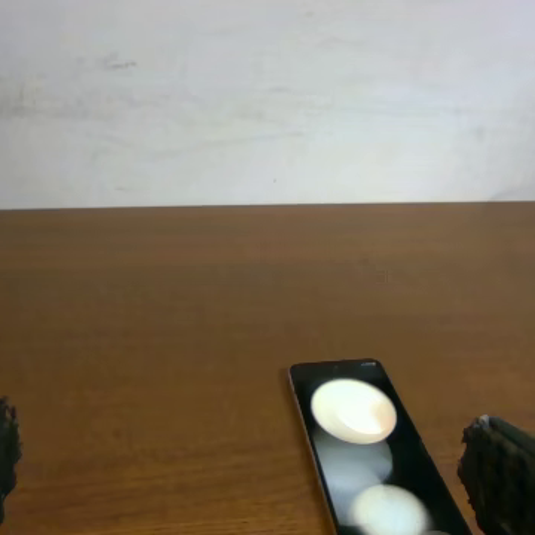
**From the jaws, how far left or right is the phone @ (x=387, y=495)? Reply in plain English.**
0.078 m right or so.

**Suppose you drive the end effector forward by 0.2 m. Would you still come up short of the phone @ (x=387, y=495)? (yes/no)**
No

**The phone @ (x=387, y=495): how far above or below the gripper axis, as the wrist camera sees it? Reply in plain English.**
Offset is 0.163 m down.

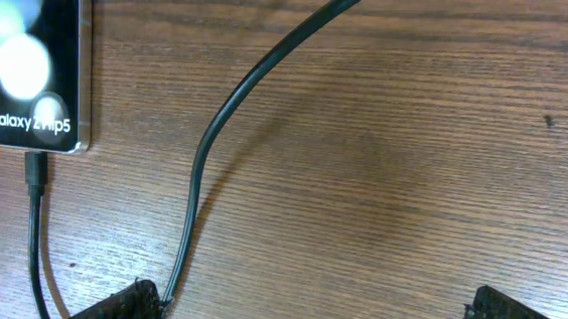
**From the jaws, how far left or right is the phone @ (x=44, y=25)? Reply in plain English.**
0.149 m left or so.

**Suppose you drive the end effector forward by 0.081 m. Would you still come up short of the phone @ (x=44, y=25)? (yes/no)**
Yes

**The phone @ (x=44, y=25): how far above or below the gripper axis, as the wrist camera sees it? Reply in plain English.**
Offset is 0.074 m up.

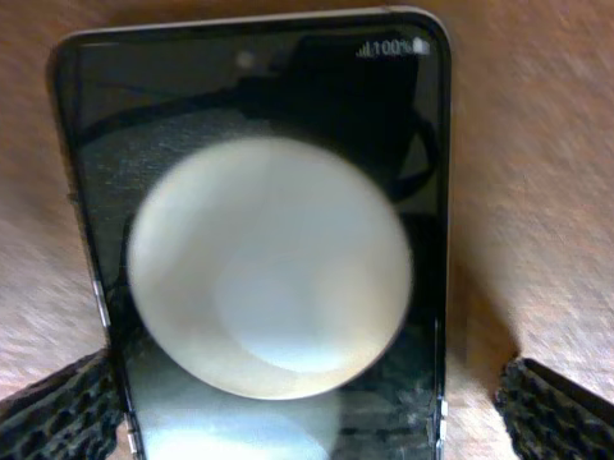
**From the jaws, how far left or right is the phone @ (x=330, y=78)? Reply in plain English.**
0.002 m right or so.

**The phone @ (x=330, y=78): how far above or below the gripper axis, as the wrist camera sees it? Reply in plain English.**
Offset is 0.064 m up.

